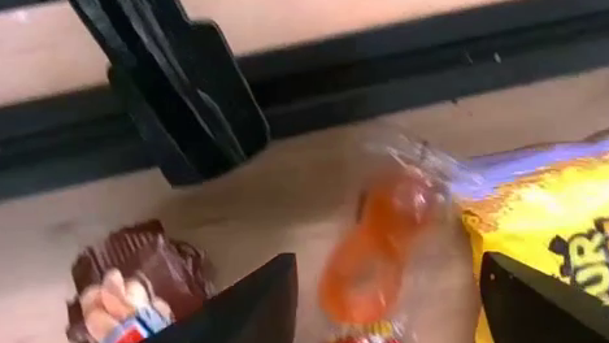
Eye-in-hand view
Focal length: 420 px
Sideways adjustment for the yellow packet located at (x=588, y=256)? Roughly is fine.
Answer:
Estimate: 5 centimeters right.
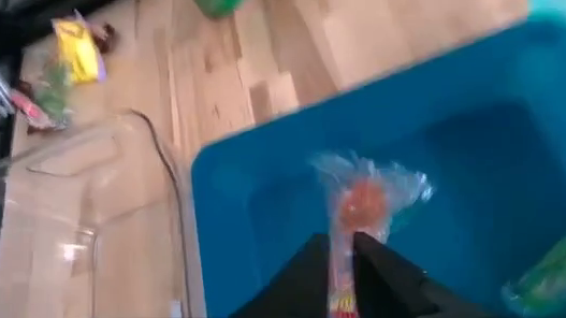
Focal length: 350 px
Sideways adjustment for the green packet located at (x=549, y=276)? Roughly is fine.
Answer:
Estimate: 13 centimeters right.
